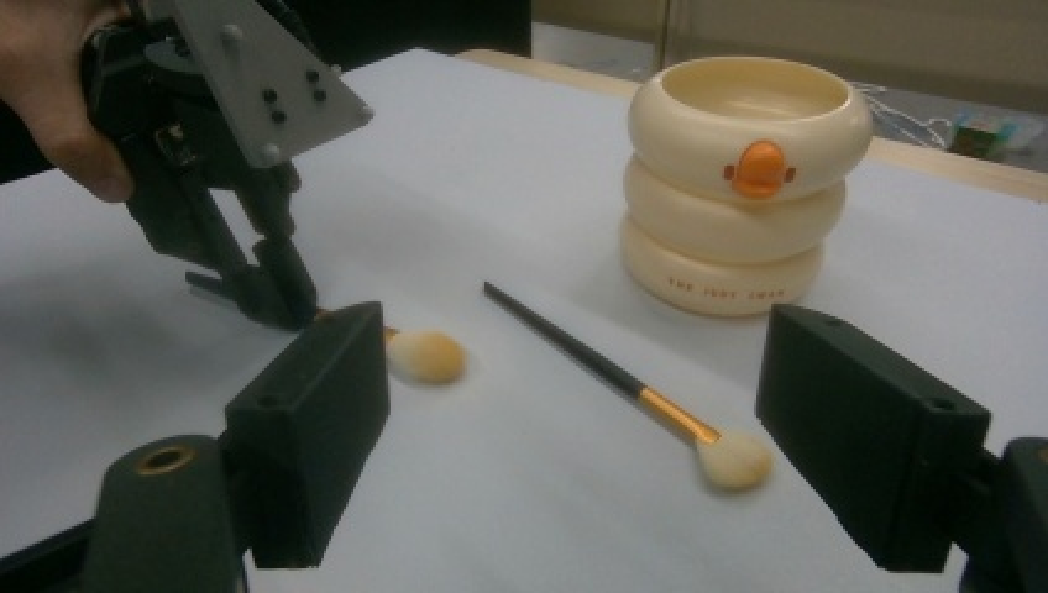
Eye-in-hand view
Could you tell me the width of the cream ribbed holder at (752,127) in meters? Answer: roughly 0.094 m
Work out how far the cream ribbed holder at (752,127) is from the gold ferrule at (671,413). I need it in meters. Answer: roughly 0.116 m
